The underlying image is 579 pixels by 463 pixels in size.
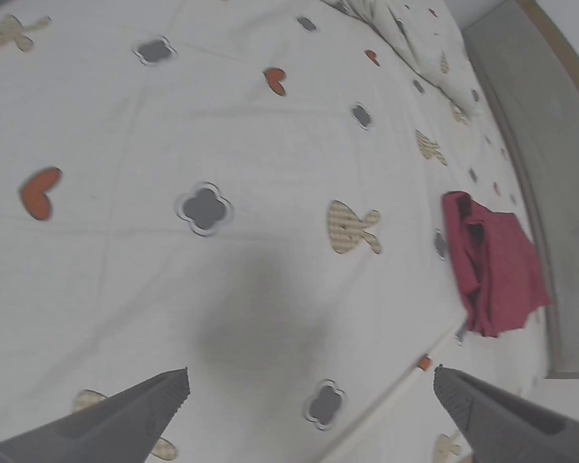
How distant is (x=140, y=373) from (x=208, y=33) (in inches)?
14.39

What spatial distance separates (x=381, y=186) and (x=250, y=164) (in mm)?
180

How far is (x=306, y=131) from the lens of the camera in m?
0.303

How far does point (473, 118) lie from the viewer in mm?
632

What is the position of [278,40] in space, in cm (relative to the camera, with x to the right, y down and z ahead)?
(-1.9, -27.2, 33.0)

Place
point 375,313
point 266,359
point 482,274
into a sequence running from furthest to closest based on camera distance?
point 482,274 → point 375,313 → point 266,359

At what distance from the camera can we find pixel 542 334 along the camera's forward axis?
0.547m

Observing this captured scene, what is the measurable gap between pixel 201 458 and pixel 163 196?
0.215m

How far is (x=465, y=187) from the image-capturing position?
47.1cm

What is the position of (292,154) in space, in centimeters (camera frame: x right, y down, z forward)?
(0.3, -8.4, 28.3)

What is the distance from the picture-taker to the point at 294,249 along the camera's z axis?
0.253 m

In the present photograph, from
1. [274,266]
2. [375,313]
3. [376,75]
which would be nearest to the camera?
[274,266]

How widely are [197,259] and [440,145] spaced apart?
0.492m

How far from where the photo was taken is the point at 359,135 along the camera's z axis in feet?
1.137

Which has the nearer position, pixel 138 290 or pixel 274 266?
pixel 138 290

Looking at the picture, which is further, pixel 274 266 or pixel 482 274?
pixel 482 274

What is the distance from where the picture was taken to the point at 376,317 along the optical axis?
0.275 m

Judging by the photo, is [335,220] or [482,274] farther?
[482,274]

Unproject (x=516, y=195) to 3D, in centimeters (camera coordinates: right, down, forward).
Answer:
(71.5, -12.2, 66.3)

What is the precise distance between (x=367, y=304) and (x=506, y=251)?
11.93 inches

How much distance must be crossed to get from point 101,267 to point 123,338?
55mm

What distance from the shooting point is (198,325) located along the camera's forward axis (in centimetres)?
19.5

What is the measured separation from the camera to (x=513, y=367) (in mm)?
411
